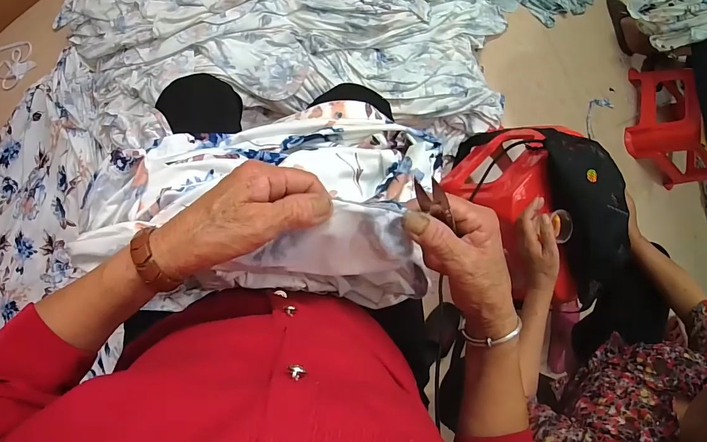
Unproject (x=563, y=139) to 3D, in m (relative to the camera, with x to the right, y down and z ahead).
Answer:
(0.335, -0.140, 0.543)

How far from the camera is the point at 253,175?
233 mm

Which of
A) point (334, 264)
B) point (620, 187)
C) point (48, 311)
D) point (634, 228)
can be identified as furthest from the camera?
point (634, 228)

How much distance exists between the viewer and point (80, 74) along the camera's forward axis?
0.662 metres

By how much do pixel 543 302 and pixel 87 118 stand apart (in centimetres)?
92.9

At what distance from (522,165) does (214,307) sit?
21.57 inches

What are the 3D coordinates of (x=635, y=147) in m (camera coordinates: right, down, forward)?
(0.917, -0.277, 0.992)

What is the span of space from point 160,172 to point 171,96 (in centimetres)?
13.8

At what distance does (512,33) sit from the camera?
90.9 cm

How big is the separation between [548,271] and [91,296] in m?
0.557

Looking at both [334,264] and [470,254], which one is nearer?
[470,254]

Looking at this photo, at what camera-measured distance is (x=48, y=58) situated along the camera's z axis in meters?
0.683

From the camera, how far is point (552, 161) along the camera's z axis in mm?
554

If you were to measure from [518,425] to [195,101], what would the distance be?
480 mm

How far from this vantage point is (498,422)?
0.976 ft

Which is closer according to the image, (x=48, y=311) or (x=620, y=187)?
(x=48, y=311)

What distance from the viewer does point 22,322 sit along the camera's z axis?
0.197 metres

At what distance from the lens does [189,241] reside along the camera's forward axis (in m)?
0.213

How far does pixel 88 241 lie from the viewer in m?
0.287

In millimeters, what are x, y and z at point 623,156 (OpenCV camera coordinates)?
(843, -235, 978)

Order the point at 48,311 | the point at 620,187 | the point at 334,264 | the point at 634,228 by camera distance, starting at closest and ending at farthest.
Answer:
the point at 48,311
the point at 334,264
the point at 620,187
the point at 634,228

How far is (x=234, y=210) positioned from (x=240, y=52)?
0.532 meters
